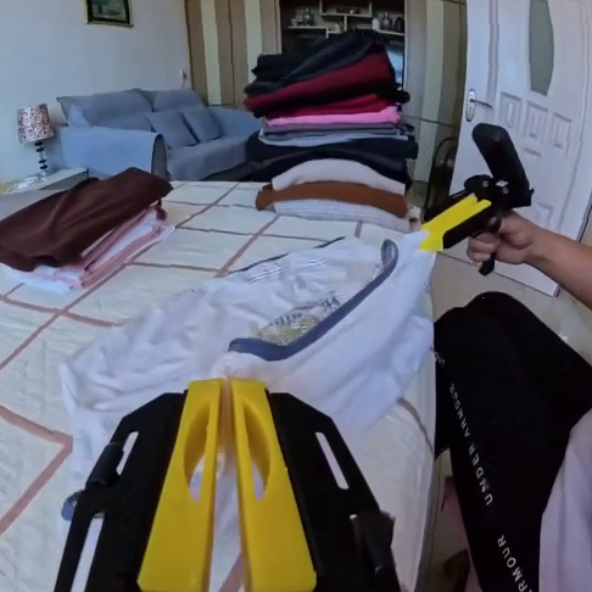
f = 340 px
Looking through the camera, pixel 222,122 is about 332.1 centimetres away.
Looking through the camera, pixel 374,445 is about 29.5 centimetres away.
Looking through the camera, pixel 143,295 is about 48.0 centimetres away.
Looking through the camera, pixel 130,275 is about 53.5 centimetres away.
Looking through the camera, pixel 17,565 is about 13.8 centimetres away.
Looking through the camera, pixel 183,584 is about 4.6 centimetres away.
